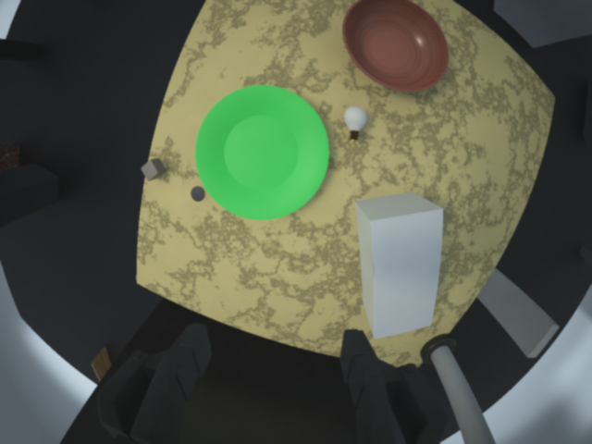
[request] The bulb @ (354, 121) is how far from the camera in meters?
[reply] 0.278 metres
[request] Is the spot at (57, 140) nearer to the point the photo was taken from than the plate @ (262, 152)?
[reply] No
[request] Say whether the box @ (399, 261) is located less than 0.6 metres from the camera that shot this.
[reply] Yes
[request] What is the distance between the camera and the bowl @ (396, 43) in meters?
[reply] 0.257 metres
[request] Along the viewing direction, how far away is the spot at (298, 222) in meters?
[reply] 0.355 metres
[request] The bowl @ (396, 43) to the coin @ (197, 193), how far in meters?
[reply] 0.377 metres
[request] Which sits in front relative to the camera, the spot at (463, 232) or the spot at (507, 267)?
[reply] The spot at (463, 232)
